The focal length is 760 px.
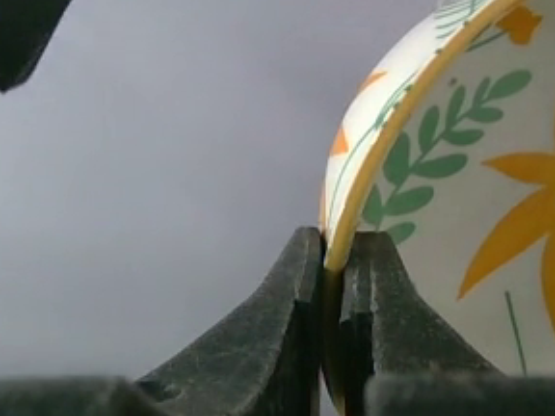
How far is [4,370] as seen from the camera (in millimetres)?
774

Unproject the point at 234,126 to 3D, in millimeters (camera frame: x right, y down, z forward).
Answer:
(-36, -70, 655)

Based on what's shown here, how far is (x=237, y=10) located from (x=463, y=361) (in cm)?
55.5

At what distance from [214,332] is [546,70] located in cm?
11.1

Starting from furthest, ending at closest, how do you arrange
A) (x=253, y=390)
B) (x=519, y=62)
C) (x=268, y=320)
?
(x=519, y=62), (x=268, y=320), (x=253, y=390)

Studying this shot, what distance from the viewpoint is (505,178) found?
0.182m

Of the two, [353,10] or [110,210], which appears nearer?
[353,10]

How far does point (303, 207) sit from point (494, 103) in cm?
52.3

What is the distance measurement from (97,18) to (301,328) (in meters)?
0.559

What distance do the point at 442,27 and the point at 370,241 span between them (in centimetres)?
3.9

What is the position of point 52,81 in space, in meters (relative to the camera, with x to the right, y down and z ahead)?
(-0.181, -0.104, 0.639)

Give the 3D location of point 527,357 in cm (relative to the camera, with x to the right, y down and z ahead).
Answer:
(6.2, 3.7, 18.5)

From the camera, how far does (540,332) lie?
0.614ft

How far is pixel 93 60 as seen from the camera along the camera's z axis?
24.74 inches

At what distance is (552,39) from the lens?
16.3 cm

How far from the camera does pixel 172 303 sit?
739 mm

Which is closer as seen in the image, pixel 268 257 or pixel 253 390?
pixel 253 390

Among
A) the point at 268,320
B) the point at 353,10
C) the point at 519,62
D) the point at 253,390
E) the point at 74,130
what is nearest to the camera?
the point at 253,390

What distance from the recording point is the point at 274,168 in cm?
67.4

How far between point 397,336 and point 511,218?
0.105 meters

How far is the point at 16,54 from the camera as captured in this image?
0.330 m

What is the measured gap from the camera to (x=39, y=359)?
767 millimetres
